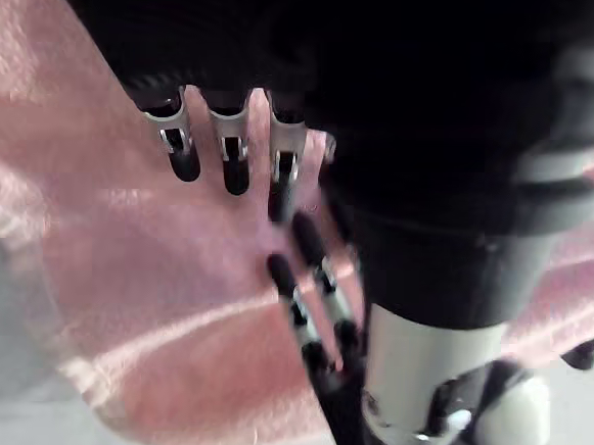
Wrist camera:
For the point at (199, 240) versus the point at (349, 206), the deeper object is the point at (199, 240).
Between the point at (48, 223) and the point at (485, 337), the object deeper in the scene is the point at (48, 223).
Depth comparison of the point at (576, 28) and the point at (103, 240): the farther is the point at (103, 240).
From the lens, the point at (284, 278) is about 182 millimetres away.
